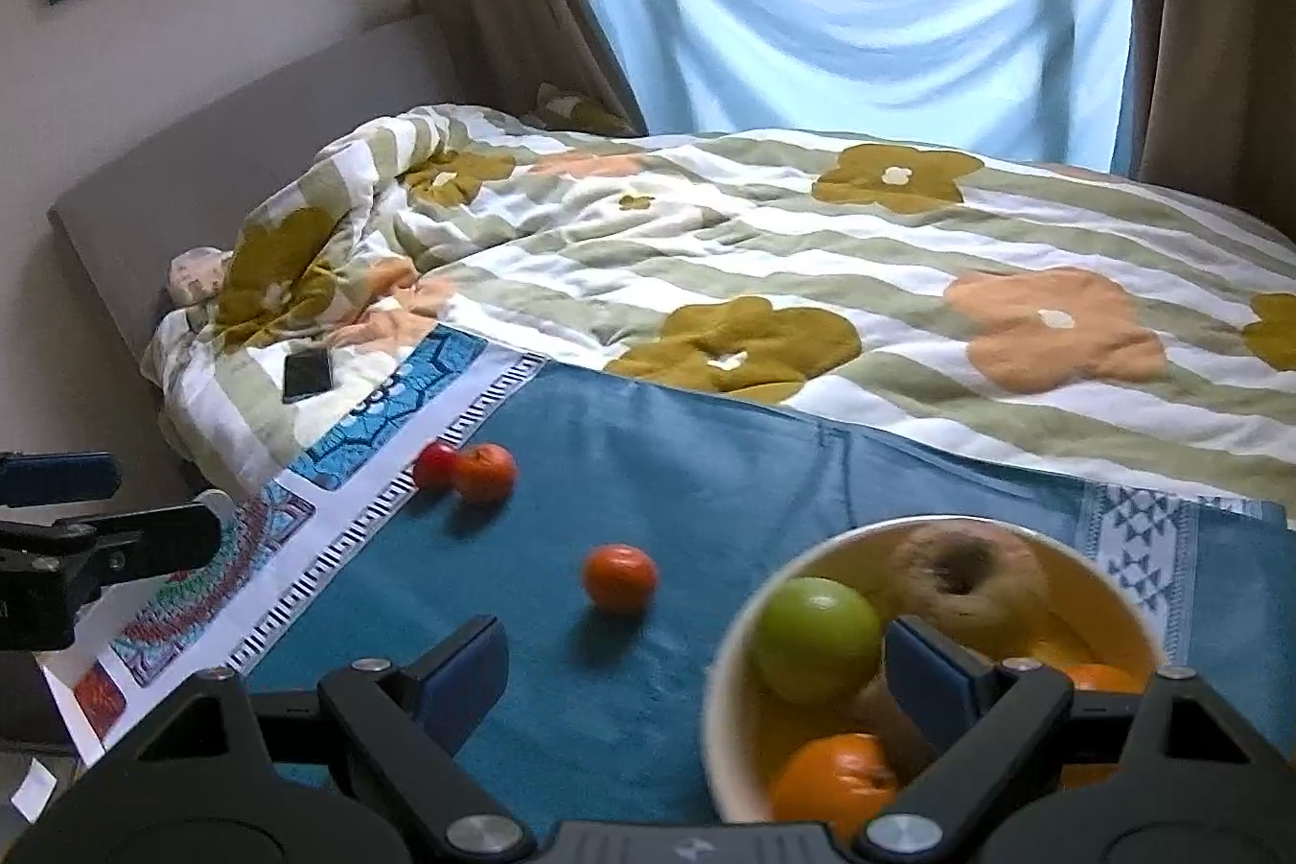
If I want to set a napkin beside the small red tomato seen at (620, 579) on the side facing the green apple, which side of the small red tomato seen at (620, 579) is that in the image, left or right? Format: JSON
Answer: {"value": "right"}
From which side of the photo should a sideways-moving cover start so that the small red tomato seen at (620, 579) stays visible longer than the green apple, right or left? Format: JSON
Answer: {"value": "right"}
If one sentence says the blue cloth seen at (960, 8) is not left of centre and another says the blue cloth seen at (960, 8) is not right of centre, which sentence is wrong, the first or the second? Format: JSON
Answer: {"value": "the second"}
